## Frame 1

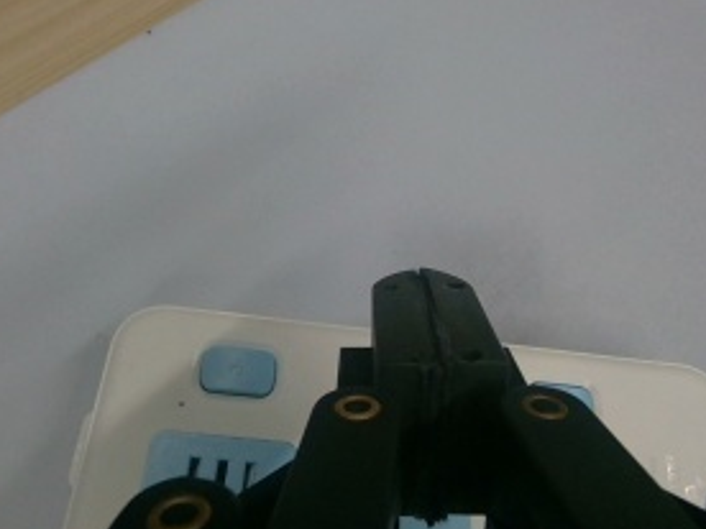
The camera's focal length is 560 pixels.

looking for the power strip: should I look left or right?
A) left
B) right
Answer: B
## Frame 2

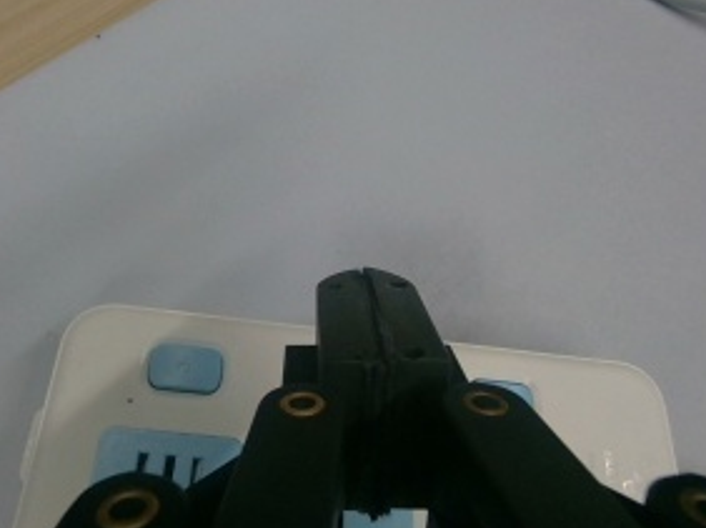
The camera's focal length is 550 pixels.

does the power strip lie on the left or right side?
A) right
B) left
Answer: A
